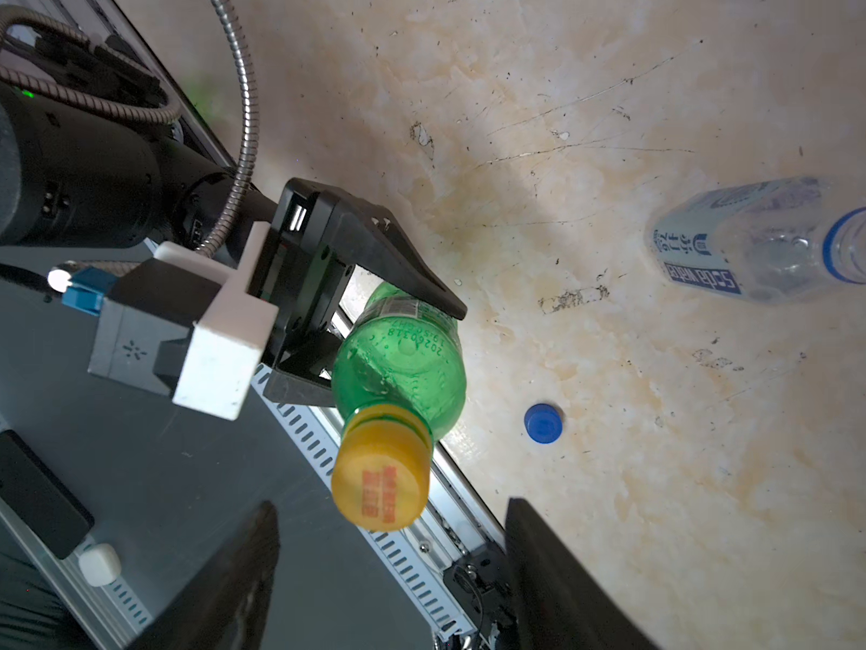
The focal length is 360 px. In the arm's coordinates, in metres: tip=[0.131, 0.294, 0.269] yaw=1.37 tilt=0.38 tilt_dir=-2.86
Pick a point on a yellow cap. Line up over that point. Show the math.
Yellow cap: pixel (381, 478)
Spot straight below the gripper: (400, 506)
Gap right in the picture ≈ -0.006 m
Gap up in the picture ≈ 0.008 m
Picture right, in the arm's axes = (cos(yaw), sin(yaw)) = (cos(1.37), sin(1.37)) = (0.199, 0.980)
Picture up, in the arm's axes = (-sin(yaw), cos(yaw)) = (-0.980, 0.199)
Move = gap right × picture right + gap up × picture up = -0.006 × (0.199, 0.980) + 0.008 × (-0.980, 0.199) = (-0.009, -0.004) m
Goal = tip + move = (0.131, 0.294) + (-0.009, -0.004) = (0.122, 0.290) m
Length of the move = √((-0.009)² + (-0.004)²) = 0.010 m
Lined up already (within 0.02 m)? 0.010 < 0.02, so yes
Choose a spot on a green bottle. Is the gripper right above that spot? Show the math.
Green bottle: pixel (399, 361)
Spot straight below the gripper: (400, 506)
Gap right in the picture ≈ -0.010 m
Gap up in the picture ≈ 0.028 m
Picture right, in the arm's axes = (cos(yaw), sin(yaw)) = (cos(1.37), sin(1.37)) = (0.199, 0.980)
Picture up, in the arm's axes = (-sin(yaw), cos(yaw)) = (-0.980, 0.199)
Move = gap right × picture right + gap up × picture up = -0.010 × (0.199, 0.980) + 0.028 × (-0.980, 0.199) = (-0.029, -0.004) m
Goal = tip + move = (0.131, 0.294) + (-0.029, -0.004) = (0.102, 0.290) m
Length of the move = √((-0.029)² + (-0.004)²) = 0.029 m
Lined up (within 0.02 m)? 0.029 ≥ 0.02, so no
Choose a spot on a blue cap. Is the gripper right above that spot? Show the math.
Blue cap: pixel (543, 423)
Spot straight below the gripper: (400, 506)
Gap right in the picture ≈ 0.091 m
Gap up in the picture ≈ -0.068 m, after correcting for the viewing angle (in raw pixels, the point is above the landing spot)
Picture right, in the arm's axes = (cos(yaw), sin(yaw)) = (cos(1.37), sin(1.37)) = (0.199, 0.980)
Picture up, in the arm's axes = (-sin(yaw), cos(yaw)) = (-0.980, 0.199)
Move = gap right × picture right + gap up × picture up = 0.091 × (0.199, 0.980) + (-0.068) × (-0.980, 0.199) = (0.085, 0.076) m
Goal = tip + move = (0.131, 0.294) + (0.085, 0.076) = (0.216, 0.370) m
Length of the move = √(0.085² + 0.076²) = 0.114 m
Lined up (within 0.02 m)? 0.114 ≥ 0.02, so no
